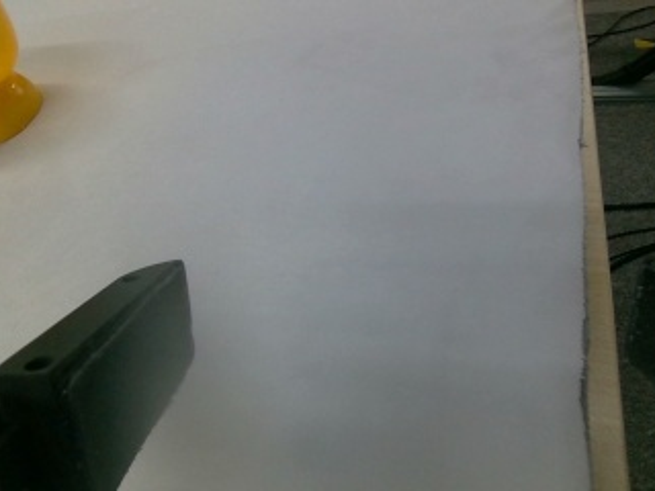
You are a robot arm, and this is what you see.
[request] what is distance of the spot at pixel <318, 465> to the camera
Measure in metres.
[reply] 0.11 metres
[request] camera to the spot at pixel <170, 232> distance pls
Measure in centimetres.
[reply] 18 centimetres
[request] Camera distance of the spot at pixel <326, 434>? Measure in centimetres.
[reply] 12 centimetres
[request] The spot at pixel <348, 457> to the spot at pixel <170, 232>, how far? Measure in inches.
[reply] 4 inches
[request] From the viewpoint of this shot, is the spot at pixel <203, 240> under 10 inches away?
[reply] Yes
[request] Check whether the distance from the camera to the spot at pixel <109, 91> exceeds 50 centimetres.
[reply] No
